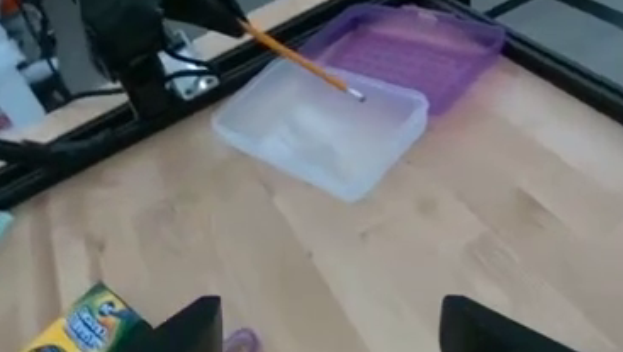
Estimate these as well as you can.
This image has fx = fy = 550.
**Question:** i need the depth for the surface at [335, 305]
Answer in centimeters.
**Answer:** About 44.3cm

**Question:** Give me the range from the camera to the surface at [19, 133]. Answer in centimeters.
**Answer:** About 77.1cm

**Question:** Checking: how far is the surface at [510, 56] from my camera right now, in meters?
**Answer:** About 0.614m

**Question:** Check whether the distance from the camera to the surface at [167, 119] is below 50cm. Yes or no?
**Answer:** No

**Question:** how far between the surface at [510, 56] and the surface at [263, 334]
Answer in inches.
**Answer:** About 15.7in

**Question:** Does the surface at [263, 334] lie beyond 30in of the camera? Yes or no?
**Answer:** No

